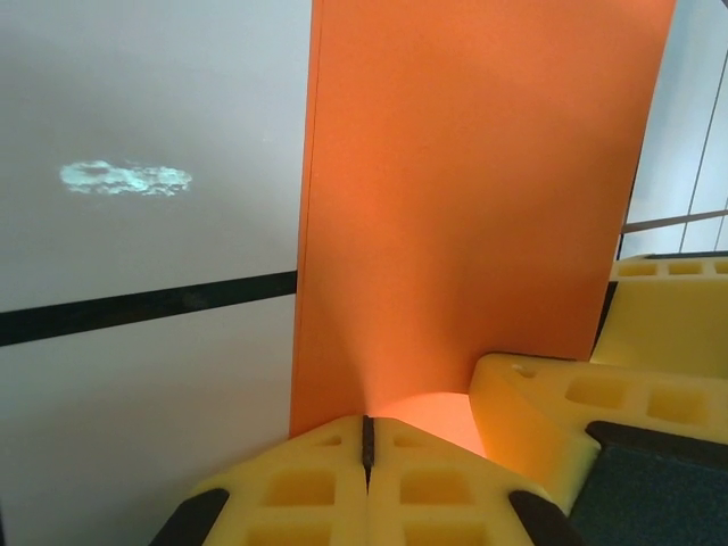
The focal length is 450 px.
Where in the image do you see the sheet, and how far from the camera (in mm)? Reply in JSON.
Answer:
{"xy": [477, 192], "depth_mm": 99}

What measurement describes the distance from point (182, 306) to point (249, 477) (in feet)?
0.090

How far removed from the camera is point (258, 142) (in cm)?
6.6

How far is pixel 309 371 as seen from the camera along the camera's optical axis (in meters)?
0.083

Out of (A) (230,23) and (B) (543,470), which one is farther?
(B) (543,470)

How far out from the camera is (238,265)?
0.068m

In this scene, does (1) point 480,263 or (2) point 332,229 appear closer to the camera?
(2) point 332,229

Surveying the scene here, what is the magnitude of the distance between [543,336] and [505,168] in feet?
0.160

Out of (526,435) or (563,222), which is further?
(563,222)

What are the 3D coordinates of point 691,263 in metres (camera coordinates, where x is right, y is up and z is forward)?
(0.095, 0.004, 0.129)

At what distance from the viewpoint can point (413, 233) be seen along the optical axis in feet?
0.297

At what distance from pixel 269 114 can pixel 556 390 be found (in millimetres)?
73

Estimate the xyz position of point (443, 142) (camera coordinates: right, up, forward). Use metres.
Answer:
(0.016, 0.026, 0.089)

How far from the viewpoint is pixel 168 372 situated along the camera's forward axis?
6.5 cm

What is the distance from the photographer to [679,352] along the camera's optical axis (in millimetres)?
122

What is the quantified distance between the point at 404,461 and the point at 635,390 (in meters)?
0.046

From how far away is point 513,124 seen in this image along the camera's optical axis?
0.100 metres

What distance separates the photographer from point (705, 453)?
6.5 cm
